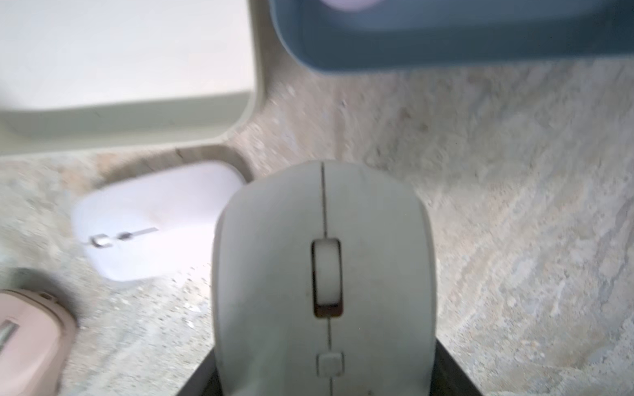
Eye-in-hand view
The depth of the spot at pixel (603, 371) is 19.1 cm.
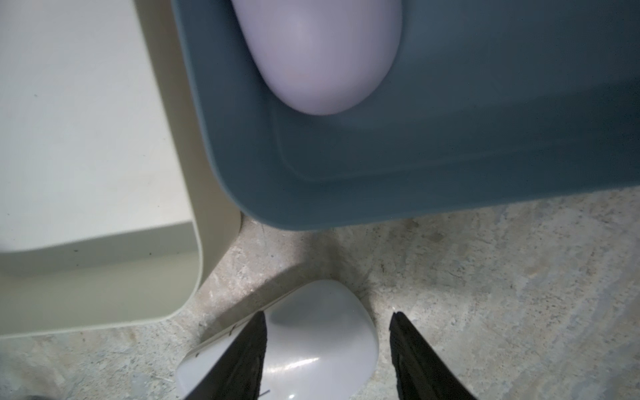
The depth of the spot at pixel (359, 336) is 10.4 cm.
